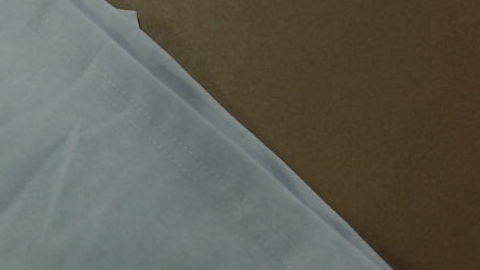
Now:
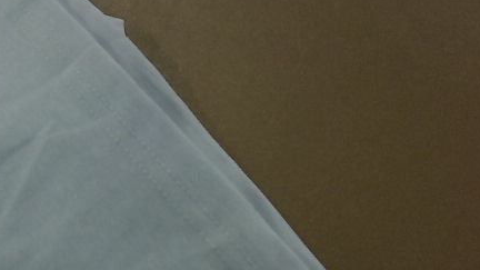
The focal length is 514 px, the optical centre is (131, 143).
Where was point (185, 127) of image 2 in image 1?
[203, 107]
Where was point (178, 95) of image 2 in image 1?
[194, 76]
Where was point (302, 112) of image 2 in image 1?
[316, 76]
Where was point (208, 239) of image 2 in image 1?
[235, 211]
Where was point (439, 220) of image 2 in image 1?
[462, 167]
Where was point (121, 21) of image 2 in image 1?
[134, 12]
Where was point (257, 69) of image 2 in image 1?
[268, 39]
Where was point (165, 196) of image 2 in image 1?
[190, 175]
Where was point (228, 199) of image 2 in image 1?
[250, 171]
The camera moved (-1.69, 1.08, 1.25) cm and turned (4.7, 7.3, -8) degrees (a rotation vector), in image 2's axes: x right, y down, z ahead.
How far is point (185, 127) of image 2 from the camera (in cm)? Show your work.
In image 1: (203, 107)
Lens distortion: small
Corrected for the turn = (203, 107) rotated by (-4.7, -7.3, 8) degrees = (138, 155)
Parallax in x = 138 − 185 = -47 px
Pixels from centre = 138 − 131 = 7 px
Depth = (focal length × move right − pixels from centre × move ahead) / parallax = (514 × (-1.69) − 7 × 1.25) / (-47) = (-868.66 − 8.75) / (-47) = -877.41 / (-47) = 18.7 cm
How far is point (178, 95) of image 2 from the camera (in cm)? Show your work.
In image 1: (194, 76)
Lens distortion: small
Corrected for the turn = (194, 76) rotated by (-4.7, -7.3, 8) degrees = (134, 124)
Parallax in x = 134 − 178 = -44 px
Pixels from centre = 134 − 131 = 3 px
Depth = (focal length × move right − pixels from centre × move ahead) / parallax = (514 × (-1.69) − 3 × 1.25) / (-44) = (-868.66 − 3.75) / (-44) = -872.41 / (-44) = 19.8 cm
